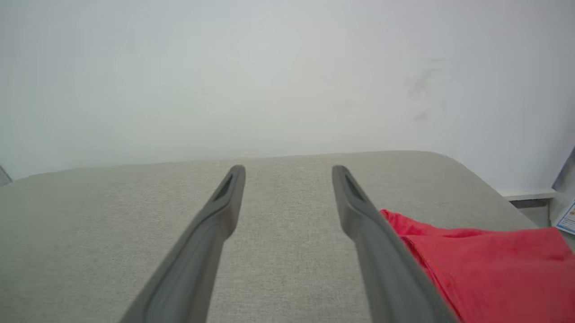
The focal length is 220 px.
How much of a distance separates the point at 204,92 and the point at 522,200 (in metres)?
1.080

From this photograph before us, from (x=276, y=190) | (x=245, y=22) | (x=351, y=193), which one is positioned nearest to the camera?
(x=351, y=193)

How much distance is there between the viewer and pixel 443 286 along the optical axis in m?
0.190

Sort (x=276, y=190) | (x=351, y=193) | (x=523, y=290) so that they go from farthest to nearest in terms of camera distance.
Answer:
(x=276, y=190) > (x=523, y=290) > (x=351, y=193)

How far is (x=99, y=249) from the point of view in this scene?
28.7 cm

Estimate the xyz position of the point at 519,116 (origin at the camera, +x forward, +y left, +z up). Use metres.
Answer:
(0.585, -0.652, 0.115)

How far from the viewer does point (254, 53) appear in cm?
54.2

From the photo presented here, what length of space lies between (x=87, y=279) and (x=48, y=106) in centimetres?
68.9

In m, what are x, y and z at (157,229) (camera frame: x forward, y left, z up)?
(0.313, 0.187, -0.103)

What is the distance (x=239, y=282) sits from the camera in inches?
9.36

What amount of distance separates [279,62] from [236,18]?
138 millimetres

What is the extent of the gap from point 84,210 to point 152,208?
0.434ft

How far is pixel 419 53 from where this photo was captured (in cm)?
52.6

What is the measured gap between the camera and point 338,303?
21.5 centimetres

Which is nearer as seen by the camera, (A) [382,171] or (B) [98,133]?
(A) [382,171]

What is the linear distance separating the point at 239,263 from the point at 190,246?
216 mm

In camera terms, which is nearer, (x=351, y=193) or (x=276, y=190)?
(x=351, y=193)

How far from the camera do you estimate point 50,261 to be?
10.79 inches

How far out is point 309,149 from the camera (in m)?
0.659

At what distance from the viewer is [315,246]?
0.270 m

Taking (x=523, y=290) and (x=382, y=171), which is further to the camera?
(x=382, y=171)

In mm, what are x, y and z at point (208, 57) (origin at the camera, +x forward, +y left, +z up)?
(551, 197, 255)

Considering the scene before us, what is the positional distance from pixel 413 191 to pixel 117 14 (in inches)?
29.71
